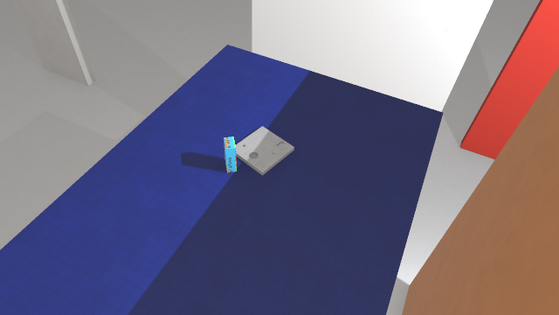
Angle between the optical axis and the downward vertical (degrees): 43 degrees
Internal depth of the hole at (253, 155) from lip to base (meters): 0.008 m
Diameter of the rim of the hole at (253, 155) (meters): 0.021 m
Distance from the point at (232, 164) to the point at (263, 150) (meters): 0.084 m
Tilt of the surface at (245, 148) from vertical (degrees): 90 degrees
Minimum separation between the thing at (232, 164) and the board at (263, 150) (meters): 0.011 m
